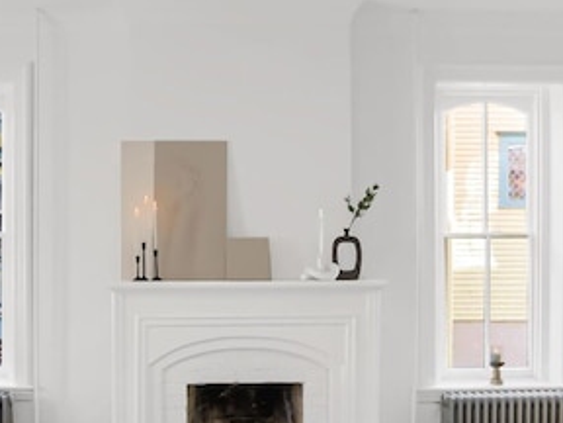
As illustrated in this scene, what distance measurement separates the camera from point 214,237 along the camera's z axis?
4.93 meters

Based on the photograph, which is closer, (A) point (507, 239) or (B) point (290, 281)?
(B) point (290, 281)

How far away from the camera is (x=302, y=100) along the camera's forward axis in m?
5.15

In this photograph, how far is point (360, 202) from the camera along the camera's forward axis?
502cm

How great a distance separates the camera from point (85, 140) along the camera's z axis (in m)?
5.18

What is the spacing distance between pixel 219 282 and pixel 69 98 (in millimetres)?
1864

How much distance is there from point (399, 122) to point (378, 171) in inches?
15.8

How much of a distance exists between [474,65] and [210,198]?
227 cm

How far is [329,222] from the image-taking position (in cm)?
508

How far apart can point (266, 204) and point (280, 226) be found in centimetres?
18

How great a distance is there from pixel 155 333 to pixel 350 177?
1804 millimetres

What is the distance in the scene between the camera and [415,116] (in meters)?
5.49

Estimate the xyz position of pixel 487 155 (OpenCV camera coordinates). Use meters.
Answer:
(1.60, -0.42, 5.83)

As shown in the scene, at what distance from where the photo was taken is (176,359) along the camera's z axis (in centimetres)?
454

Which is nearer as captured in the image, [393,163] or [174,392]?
[174,392]

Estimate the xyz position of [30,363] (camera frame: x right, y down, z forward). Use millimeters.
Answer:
(-1906, 1146, 5095)

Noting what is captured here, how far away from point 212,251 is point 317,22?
178 cm

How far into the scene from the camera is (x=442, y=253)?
5.70 metres

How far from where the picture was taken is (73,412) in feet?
16.5

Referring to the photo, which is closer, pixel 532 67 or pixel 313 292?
pixel 313 292

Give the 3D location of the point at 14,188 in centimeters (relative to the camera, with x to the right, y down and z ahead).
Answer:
(-207, -18, 532)
